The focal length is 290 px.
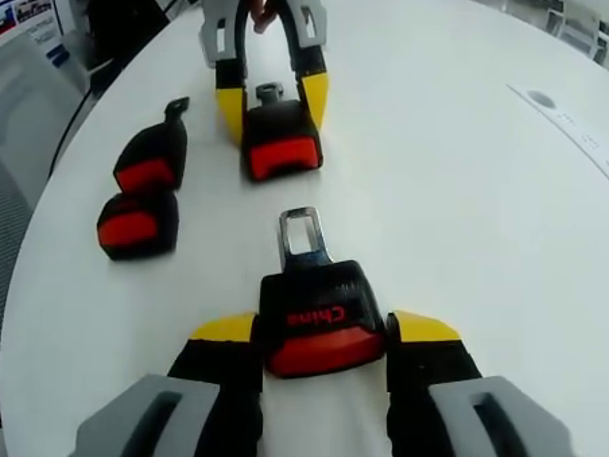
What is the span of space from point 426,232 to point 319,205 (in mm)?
66

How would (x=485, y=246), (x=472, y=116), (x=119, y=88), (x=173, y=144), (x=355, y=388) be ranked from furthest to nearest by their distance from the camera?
(x=119, y=88) → (x=472, y=116) → (x=173, y=144) → (x=485, y=246) → (x=355, y=388)

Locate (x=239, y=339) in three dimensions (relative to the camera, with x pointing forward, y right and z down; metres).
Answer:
(0.089, -0.022, 0.037)

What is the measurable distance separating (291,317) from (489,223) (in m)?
0.132

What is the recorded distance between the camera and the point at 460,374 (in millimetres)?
65

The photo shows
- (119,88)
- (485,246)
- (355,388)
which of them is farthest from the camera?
(119,88)

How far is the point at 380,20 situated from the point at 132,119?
0.484 metres

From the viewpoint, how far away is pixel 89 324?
0.134m

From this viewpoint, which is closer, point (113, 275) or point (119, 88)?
point (113, 275)

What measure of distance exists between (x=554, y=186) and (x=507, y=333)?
0.136 m

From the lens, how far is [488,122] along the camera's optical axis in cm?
21.3

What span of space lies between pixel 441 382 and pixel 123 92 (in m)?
0.501

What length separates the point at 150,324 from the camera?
136mm

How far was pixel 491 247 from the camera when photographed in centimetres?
14.2

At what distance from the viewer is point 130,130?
26.3 centimetres

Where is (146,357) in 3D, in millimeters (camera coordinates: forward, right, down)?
(124, -84, 71)

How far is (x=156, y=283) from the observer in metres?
0.151

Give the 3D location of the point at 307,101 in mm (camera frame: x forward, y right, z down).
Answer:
(202, 2, -96)

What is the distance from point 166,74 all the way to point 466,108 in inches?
16.42

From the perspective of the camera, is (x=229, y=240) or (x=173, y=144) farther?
(x=173, y=144)

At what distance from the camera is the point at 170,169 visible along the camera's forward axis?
181 millimetres

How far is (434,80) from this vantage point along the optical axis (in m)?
0.265

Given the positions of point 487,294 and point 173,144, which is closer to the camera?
point 487,294
